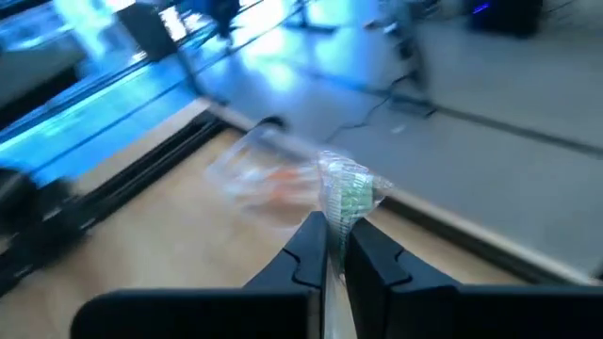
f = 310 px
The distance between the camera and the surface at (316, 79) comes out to 2.42 m.
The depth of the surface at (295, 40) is 3.03 m.
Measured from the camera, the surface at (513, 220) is 1.28 m away.
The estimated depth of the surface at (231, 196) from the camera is 0.48 m.
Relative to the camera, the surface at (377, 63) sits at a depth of 2.40 m.
